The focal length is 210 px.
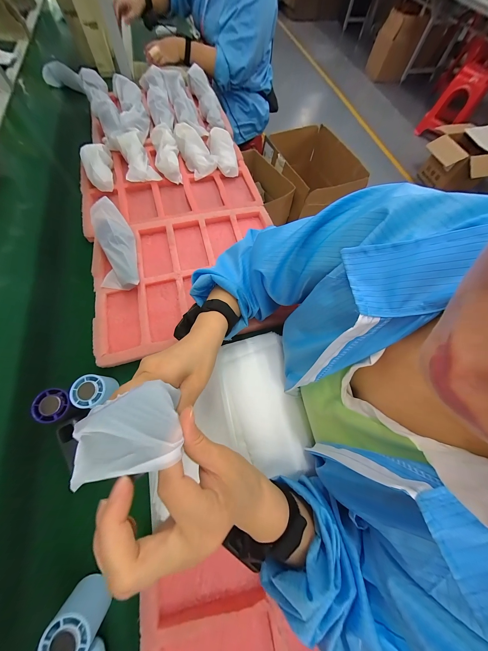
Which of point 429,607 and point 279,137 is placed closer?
point 429,607

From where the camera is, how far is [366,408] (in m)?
0.234

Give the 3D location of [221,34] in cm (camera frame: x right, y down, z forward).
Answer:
(-8.7, -114.4, 81.6)

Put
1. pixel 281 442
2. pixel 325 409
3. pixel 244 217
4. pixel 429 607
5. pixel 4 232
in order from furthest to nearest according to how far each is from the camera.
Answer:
pixel 4 232 → pixel 244 217 → pixel 281 442 → pixel 325 409 → pixel 429 607

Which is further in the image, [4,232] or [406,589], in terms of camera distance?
[4,232]

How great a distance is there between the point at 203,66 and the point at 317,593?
5.057 feet

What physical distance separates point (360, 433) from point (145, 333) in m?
0.385

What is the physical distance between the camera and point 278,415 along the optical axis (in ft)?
1.172

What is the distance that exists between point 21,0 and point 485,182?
316.6 centimetres

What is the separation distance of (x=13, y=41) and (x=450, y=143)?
8.442 feet

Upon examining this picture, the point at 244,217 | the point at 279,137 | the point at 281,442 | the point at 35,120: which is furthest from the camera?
the point at 279,137

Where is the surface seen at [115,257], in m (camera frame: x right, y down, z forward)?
(-0.268, -0.142, 0.433)

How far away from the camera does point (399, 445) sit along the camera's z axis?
0.644 ft

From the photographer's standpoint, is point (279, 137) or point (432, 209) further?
point (279, 137)

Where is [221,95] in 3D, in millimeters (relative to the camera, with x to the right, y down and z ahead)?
(-105, -1058, 957)

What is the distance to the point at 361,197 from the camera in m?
0.233

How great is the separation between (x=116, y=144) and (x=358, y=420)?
2.823ft

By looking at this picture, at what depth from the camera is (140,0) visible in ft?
2.484

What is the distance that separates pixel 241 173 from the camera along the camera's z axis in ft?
2.067

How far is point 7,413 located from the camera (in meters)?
0.440

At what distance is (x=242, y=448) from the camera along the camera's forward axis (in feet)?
1.096

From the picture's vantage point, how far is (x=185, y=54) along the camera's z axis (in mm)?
832

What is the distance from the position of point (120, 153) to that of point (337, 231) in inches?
28.03
